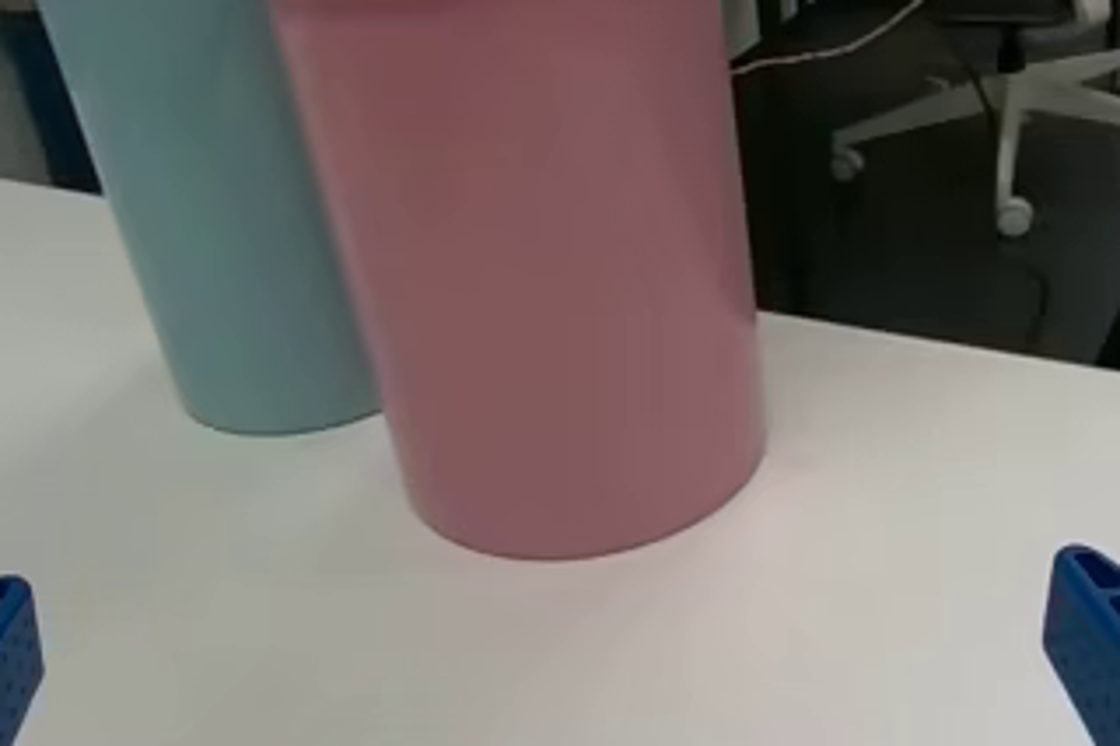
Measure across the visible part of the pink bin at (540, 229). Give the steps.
Physical size ≈ 13.9 cm
Edge pixels: (338, 231), (739, 191)
Size in the image = √((739 - 338)² + (231 - 191)²) = 403 px
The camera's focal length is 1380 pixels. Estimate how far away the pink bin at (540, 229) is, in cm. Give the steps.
Depth = focal length × physical size / size in the image = 1380 × 13.9 / 403 = 47.6 cm
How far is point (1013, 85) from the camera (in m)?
2.403
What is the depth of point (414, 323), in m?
0.469
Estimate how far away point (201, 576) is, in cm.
52.0
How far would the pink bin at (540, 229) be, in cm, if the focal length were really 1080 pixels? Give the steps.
Depth = focal length × physical size / size in the image = 1080 × 13.9 / 403 = 37.3 cm
